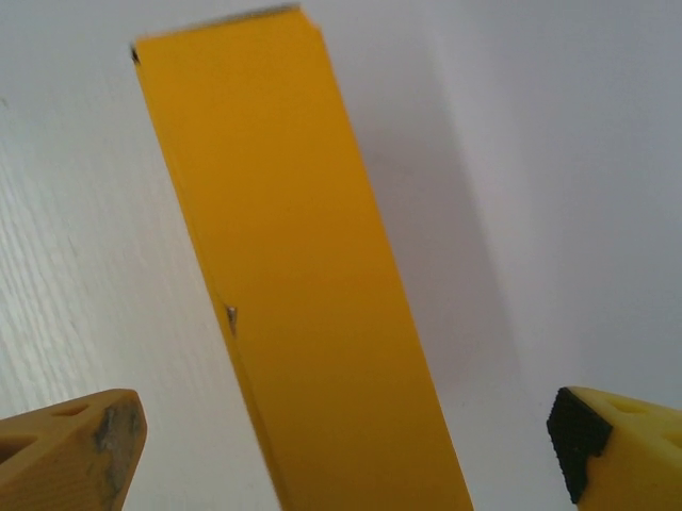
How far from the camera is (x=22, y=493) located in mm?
62

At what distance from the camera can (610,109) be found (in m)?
0.23

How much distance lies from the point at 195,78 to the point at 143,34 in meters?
0.13

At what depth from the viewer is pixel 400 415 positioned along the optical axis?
96 mm

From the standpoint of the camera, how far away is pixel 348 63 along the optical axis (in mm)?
204

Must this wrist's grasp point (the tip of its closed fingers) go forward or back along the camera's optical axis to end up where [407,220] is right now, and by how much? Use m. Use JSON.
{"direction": "forward", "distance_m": 0.115}

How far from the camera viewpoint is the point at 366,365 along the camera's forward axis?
95 millimetres

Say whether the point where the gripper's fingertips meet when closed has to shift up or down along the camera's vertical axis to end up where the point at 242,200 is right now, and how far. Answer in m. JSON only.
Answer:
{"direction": "up", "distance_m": 0.048}

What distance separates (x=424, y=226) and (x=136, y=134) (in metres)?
0.14

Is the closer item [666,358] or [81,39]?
[81,39]

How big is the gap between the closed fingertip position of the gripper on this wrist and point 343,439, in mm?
6

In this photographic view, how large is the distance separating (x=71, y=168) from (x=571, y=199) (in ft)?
0.81

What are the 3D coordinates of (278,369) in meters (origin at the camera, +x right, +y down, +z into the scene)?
(-0.014, 0.025, 0.092)

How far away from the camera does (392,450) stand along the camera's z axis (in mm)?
96

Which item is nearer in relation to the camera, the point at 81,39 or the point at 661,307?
the point at 81,39

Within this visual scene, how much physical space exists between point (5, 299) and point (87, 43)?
11.8cm

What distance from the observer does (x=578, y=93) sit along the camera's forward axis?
22.5 centimetres

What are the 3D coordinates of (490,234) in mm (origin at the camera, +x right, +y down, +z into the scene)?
(76, -10, 216)

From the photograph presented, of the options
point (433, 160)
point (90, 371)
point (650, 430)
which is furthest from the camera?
point (433, 160)

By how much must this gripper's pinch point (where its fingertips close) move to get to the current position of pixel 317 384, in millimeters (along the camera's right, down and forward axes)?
(-7, -6, 0)

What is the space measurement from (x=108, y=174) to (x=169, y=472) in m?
0.14

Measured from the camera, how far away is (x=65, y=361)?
18.1 cm

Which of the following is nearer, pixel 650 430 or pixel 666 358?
pixel 650 430

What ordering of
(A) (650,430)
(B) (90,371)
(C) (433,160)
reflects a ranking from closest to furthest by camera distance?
(A) (650,430), (B) (90,371), (C) (433,160)

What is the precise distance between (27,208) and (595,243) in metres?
0.28

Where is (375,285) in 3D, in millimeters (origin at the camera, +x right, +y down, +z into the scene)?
(7, 7, 96)

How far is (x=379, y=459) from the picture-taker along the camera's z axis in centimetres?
9.5
